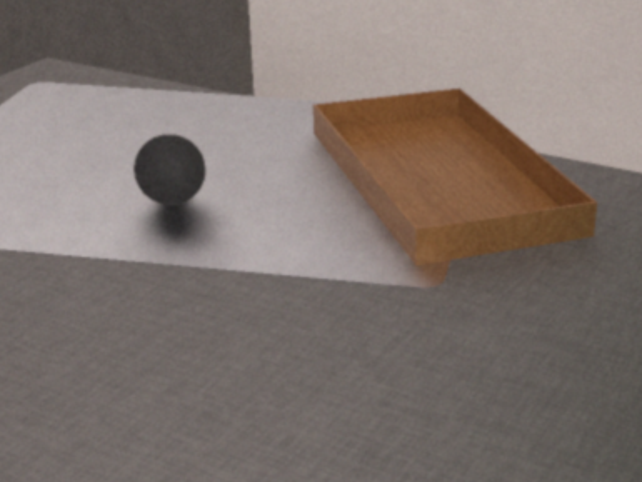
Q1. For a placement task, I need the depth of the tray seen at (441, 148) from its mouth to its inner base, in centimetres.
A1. 2.7 cm.

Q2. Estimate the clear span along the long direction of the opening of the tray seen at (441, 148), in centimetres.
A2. 27.0 cm.

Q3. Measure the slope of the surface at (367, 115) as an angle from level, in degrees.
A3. 89°.

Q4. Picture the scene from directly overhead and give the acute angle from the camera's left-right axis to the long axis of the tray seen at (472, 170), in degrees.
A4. 74°.

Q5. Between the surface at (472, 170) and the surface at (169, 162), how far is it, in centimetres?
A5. 26.0 cm.

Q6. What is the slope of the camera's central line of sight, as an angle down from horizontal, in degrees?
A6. 27°.

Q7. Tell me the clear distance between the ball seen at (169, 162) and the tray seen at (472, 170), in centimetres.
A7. 12.0 cm.

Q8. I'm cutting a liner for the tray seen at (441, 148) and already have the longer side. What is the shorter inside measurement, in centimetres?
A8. 14.1 cm.

